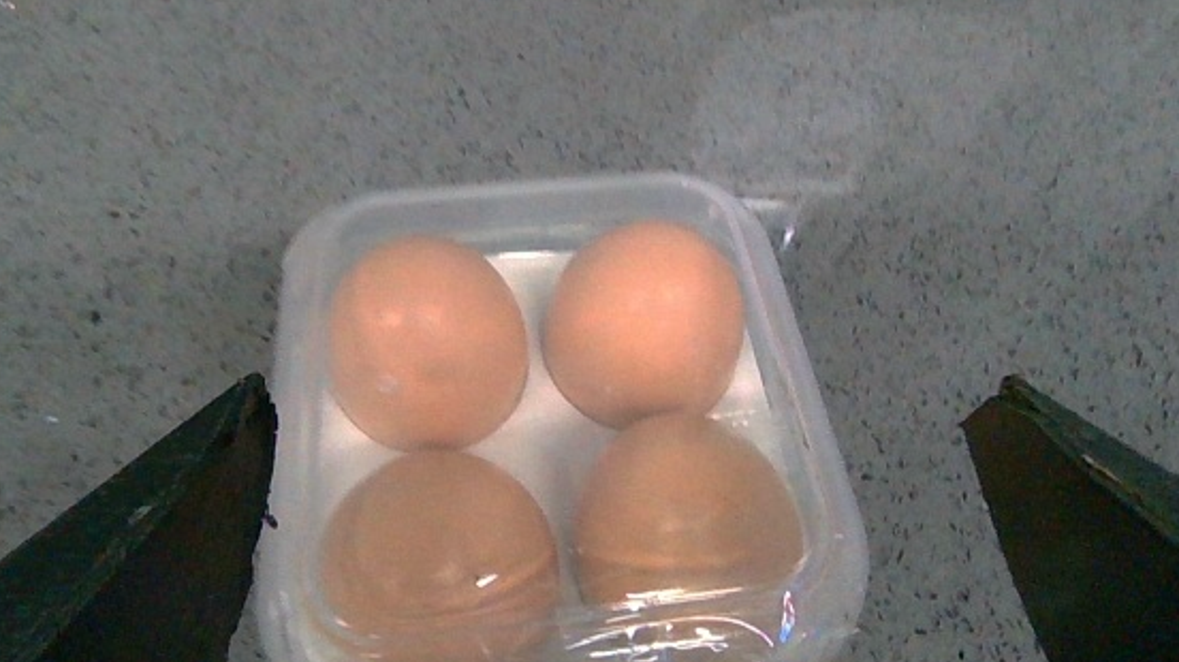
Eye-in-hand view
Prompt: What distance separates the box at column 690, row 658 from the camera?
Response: The camera is 5.6 in from the box at column 690, row 658.

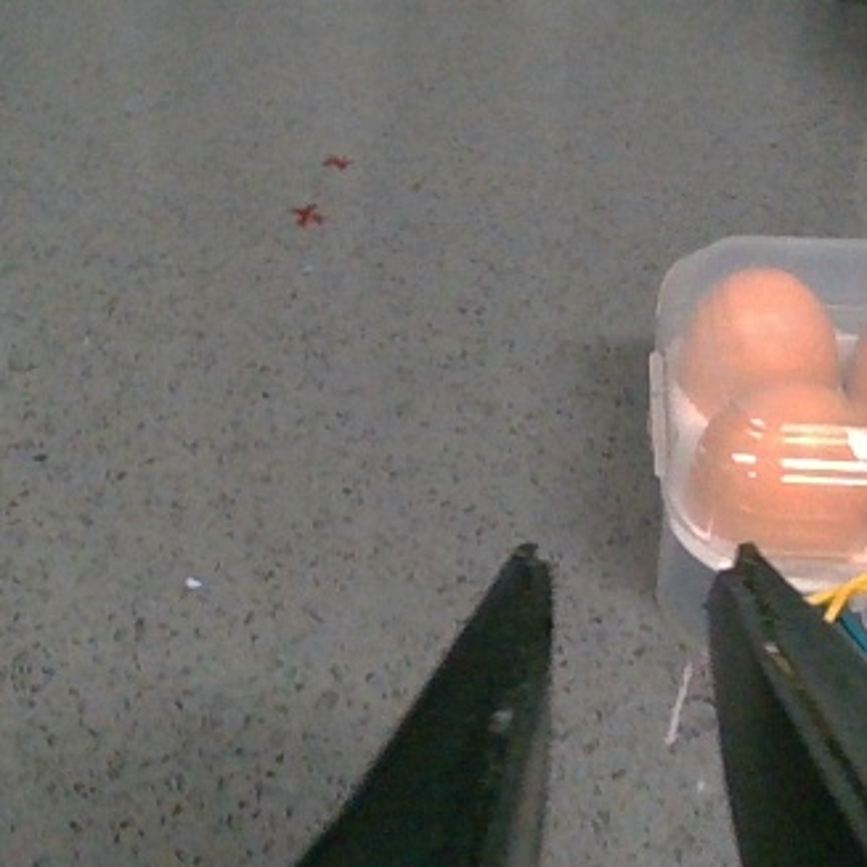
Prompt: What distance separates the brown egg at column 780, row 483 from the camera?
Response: The camera is 8.8 in from the brown egg at column 780, row 483.

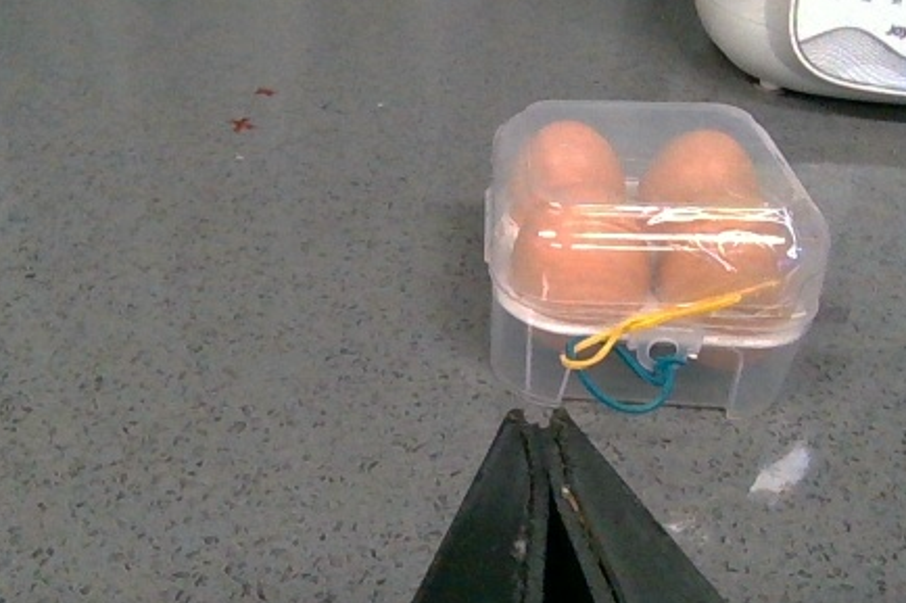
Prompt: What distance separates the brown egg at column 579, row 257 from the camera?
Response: The camera is 9.5 in from the brown egg at column 579, row 257.

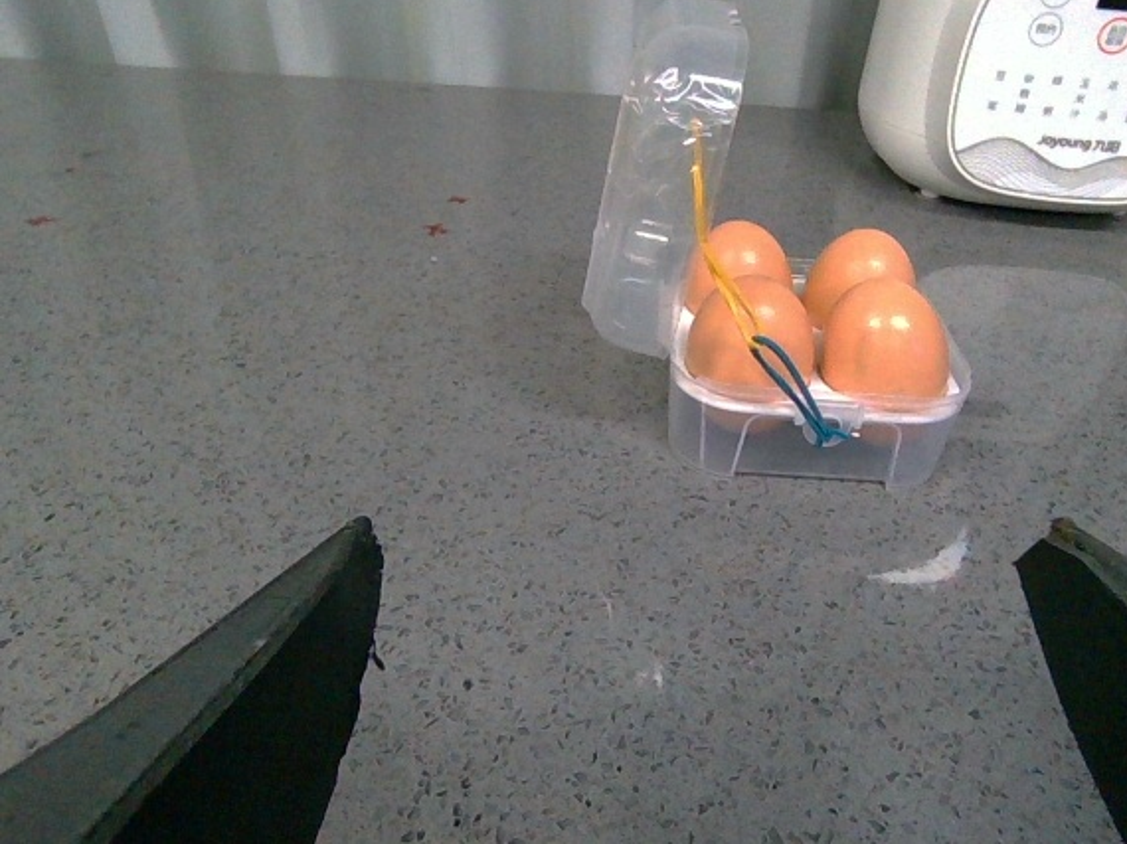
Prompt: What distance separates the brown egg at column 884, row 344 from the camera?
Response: The camera is 9.8 in from the brown egg at column 884, row 344.

